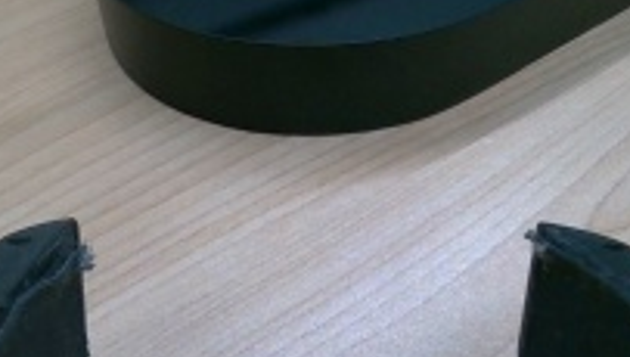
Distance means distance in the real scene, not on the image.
Next, the distance between the spot at pixel (x=51, y=277) and the spot at pixel (x=166, y=352). A rough figure will do.
Answer:
around 7 cm
which one closer to camera, the spot at pixel (x=51, y=277) or the spot at pixel (x=166, y=352)?
Answer:
the spot at pixel (x=51, y=277)
Please compare the spot at pixel (x=60, y=262) and the spot at pixel (x=460, y=156) and say which is nearer to the camera.
Answer:
the spot at pixel (x=60, y=262)
How far from the camera would you say the spot at pixel (x=246, y=277) is? A rough figure will do.
Answer:
around 16 cm
How far do you reckon the spot at pixel (x=460, y=156) is from the spot at pixel (x=370, y=60)? A rough figure will do.
Answer:
around 4 cm
For this image, determine the depth of the spot at pixel (x=370, y=60). A rough figure will do.
Answer:
around 18 cm
